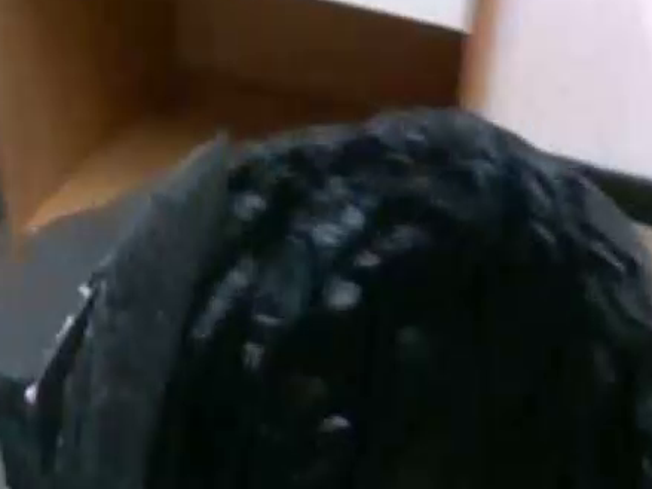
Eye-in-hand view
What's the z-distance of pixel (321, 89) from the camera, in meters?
Estimated at 0.880 meters.
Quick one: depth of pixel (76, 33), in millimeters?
Its depth is about 697 millimeters.
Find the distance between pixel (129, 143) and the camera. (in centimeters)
That's 77.8 centimeters.
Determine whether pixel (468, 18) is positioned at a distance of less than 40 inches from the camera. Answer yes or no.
yes
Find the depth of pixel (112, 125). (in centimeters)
It's roughly 77.5 centimeters from the lens.
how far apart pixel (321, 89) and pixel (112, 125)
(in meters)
~0.239 meters
